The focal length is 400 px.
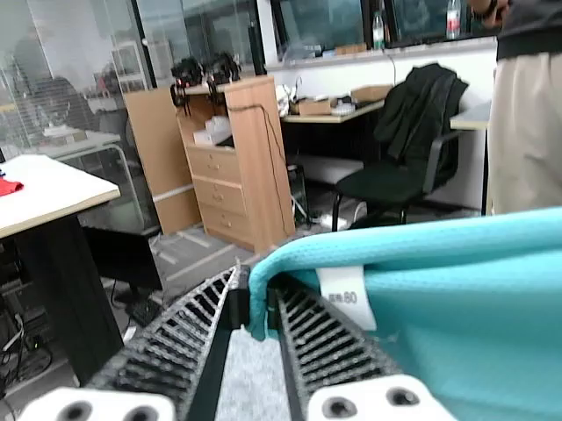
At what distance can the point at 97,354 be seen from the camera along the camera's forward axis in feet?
4.408

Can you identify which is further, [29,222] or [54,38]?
[54,38]

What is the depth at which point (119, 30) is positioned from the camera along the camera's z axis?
2.379 m

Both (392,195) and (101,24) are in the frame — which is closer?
(392,195)

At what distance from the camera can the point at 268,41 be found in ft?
9.906

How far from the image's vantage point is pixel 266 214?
2181 mm

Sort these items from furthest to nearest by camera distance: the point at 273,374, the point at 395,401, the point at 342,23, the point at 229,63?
the point at 342,23 → the point at 229,63 → the point at 273,374 → the point at 395,401

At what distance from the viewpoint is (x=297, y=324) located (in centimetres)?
9.8

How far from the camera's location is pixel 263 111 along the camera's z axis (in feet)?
6.677

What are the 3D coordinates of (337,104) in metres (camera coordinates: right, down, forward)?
(0.348, -0.519, 2.051)

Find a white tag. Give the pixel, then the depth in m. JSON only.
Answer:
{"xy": [345, 296], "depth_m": 0.111}

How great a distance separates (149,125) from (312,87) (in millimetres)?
1110

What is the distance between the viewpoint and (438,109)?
1.867 metres

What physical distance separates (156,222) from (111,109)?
0.766 meters

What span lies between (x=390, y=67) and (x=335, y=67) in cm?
38.0

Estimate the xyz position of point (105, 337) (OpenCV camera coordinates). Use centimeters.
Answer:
(-55.1, 44.1, 134.8)

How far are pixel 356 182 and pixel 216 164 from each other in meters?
0.780

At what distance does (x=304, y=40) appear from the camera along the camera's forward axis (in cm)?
287.3
